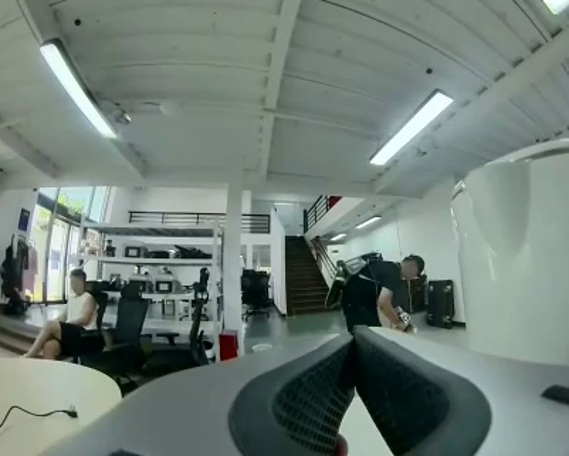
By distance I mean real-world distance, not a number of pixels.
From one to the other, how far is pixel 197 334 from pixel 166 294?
0.770 metres

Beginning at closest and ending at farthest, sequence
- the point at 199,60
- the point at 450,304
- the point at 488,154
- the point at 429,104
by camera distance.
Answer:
the point at 429,104 → the point at 199,60 → the point at 488,154 → the point at 450,304

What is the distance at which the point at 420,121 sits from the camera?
1.444 metres

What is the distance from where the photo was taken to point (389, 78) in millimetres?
1491

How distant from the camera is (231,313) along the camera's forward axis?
9.492 ft

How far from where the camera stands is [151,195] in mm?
6599

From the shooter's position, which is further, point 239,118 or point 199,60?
point 239,118

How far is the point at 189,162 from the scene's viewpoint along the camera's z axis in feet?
10.154

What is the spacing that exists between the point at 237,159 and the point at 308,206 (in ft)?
11.071

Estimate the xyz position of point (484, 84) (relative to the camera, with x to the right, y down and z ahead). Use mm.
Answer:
(1769, -1415, 1204)

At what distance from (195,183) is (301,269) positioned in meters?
3.094

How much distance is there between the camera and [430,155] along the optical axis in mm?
2528

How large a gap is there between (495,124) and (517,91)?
807 mm

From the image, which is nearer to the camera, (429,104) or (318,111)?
(429,104)

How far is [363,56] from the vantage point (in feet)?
4.399

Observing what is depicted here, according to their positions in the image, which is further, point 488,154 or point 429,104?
point 488,154

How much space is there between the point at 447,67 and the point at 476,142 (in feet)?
5.028

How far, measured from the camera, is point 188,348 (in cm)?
193.0

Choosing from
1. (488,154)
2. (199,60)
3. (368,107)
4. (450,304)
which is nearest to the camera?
(199,60)

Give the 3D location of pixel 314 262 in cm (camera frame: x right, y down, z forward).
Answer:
(72.2, 85.7, 530.6)

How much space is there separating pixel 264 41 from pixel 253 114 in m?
0.849

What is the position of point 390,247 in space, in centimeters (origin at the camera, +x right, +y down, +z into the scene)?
(243.2, 47.5, 451.1)

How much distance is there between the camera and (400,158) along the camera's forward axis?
2.708 metres
